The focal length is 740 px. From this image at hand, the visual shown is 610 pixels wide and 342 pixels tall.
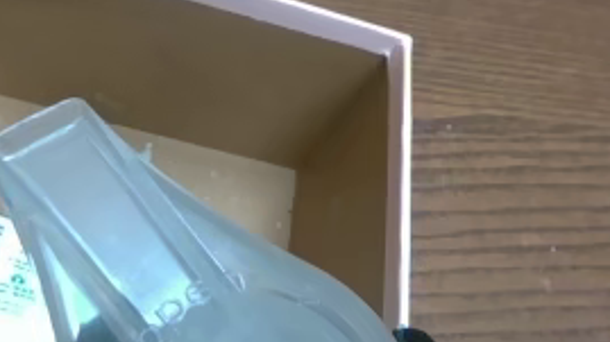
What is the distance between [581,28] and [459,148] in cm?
12.7

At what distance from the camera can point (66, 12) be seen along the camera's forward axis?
0.231 meters

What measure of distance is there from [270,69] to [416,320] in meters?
0.125

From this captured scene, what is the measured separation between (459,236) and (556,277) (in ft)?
0.160

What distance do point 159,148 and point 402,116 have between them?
0.391 ft

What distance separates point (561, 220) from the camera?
13.93 inches

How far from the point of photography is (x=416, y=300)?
0.310 m

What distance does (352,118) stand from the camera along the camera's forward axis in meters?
0.250

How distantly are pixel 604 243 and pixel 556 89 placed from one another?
3.27 inches

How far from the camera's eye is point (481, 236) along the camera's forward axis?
0.335 m

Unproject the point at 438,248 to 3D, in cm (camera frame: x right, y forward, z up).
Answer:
(5.6, 32.5, -3.2)

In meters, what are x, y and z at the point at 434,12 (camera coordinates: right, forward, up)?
(0.067, 0.385, 0.083)

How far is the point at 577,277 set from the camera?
0.344 m

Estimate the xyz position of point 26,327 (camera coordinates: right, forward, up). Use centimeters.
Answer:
(-8.5, 22.4, -4.8)

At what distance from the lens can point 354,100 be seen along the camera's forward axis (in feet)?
0.827

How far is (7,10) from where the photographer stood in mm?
234

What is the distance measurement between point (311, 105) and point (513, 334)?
0.136 metres

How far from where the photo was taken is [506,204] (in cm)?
34.7
